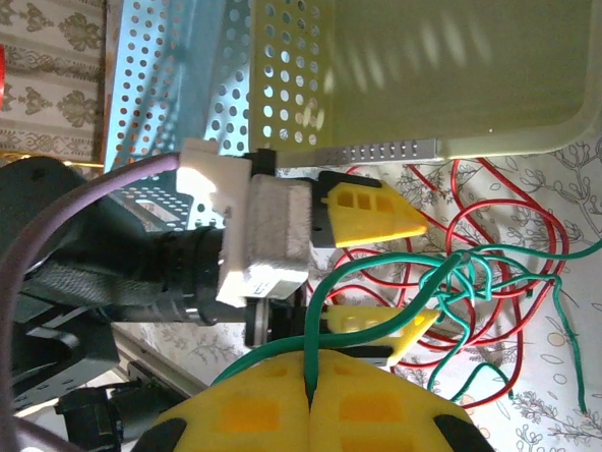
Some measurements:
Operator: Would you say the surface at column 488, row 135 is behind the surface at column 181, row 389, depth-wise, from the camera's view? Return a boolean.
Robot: False
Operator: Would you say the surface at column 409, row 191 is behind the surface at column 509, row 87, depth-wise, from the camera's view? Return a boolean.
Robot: True
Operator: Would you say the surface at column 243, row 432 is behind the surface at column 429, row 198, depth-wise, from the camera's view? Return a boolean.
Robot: False
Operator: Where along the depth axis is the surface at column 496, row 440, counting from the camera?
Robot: 25.5cm.
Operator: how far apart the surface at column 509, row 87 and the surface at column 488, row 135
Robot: 9.2cm.
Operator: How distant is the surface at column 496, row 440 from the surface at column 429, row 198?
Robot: 16.4cm.
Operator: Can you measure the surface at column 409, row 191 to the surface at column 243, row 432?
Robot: 25.5cm.
